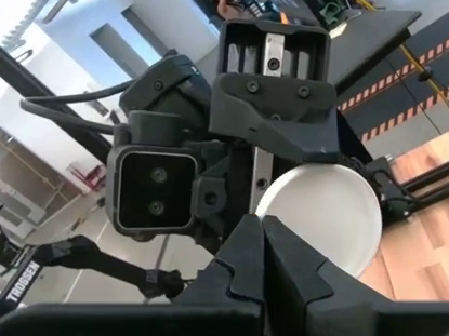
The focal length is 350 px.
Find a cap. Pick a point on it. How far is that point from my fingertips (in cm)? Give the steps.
Where the fingertips would meet: pixel (262, 228), depth ≈ 10.9 cm
Cap: pixel (319, 220), depth ≈ 11.1 cm
Ahead = object depth - fingertip depth = 11.1 - 10.9 = 0.2 cm
Right of the fingertips ≈ 1.8 cm
Down from the fingertips ≈ -0.2 cm
Total distance = √(ahead² + right² + down²) = √(0.2² + 1.8² + (-0.2)²) = 1.8 cm
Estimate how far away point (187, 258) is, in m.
2.70
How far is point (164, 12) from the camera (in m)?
4.59
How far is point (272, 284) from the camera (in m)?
0.08
